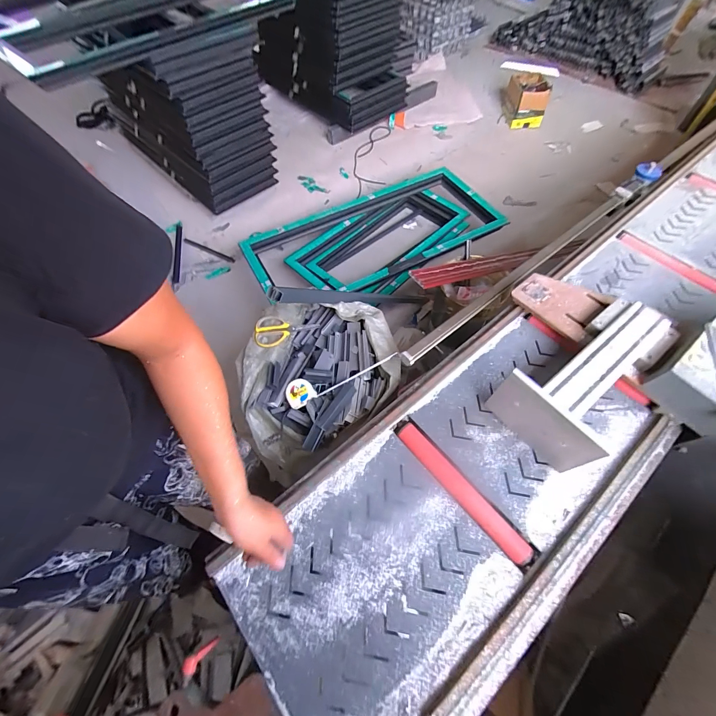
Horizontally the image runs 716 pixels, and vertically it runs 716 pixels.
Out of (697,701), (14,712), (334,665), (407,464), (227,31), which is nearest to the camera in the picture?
(334,665)

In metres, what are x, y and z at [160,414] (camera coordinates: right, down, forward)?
(-0.256, 0.074, 0.423)

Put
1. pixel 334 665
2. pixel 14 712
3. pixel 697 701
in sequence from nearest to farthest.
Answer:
pixel 334 665 < pixel 697 701 < pixel 14 712

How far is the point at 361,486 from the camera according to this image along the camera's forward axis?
0.627 metres

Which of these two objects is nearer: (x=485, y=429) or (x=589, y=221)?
(x=485, y=429)

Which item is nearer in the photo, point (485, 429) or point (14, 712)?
point (485, 429)

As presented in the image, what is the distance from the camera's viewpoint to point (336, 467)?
626 mm

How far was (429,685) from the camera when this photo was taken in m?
0.486

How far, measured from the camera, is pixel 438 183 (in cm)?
198.0

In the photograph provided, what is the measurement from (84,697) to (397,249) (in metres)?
2.261

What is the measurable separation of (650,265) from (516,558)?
871 millimetres

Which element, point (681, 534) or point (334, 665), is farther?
point (681, 534)

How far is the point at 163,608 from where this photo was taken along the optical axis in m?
1.097

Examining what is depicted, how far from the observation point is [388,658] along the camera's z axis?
503mm

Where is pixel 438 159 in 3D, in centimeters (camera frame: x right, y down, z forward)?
(61.1, -151.2, 248.5)

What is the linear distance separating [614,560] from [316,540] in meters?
1.246

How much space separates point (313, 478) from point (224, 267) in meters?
1.618

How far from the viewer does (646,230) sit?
957 millimetres

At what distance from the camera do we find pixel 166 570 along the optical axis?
63.3 centimetres

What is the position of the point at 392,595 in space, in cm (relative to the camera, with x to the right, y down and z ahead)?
(5.8, 39.5, 54.0)

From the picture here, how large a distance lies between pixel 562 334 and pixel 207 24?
2.426m

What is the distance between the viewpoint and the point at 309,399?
77.9 centimetres

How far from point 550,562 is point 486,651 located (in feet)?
0.557
